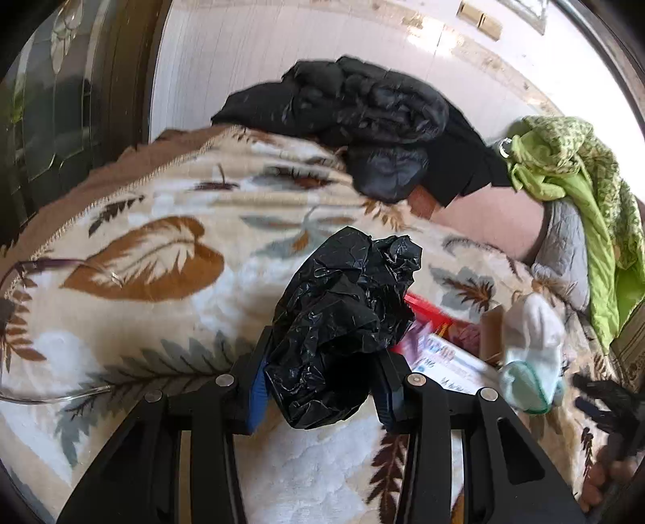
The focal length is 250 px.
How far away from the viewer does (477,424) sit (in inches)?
2.08

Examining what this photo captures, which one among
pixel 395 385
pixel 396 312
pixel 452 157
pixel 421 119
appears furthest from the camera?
pixel 452 157

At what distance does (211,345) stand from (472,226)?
0.61 meters

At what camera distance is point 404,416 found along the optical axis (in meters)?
0.06

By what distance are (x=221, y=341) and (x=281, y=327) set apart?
0.09 m

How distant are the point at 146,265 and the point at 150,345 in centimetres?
7.9

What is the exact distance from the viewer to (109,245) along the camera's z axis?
7.15 inches

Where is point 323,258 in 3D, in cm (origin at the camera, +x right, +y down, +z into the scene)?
(0.1, -0.5, 11.7)

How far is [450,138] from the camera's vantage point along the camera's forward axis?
0.48m

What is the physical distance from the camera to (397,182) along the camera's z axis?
1.460 feet

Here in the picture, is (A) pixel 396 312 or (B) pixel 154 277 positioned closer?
(A) pixel 396 312

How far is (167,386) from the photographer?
0.410ft

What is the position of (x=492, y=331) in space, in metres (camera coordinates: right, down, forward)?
(0.153, 0.056, 0.178)

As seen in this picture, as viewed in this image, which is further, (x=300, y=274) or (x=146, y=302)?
(x=146, y=302)

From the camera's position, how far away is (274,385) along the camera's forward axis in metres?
0.09

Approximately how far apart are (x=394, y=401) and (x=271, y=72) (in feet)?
2.88

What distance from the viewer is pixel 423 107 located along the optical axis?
1.363 ft

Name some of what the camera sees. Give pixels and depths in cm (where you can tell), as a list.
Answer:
- red packet [427, 315]: 19.3 cm
- grey cushion [564, 250]
- leaf-patterned blanket [153, 258]: 18.8 cm
- green cloth [564, 161]
- black jacket [363, 121]: 42.4 cm
- trash bag [343, 323]: 9.3 cm
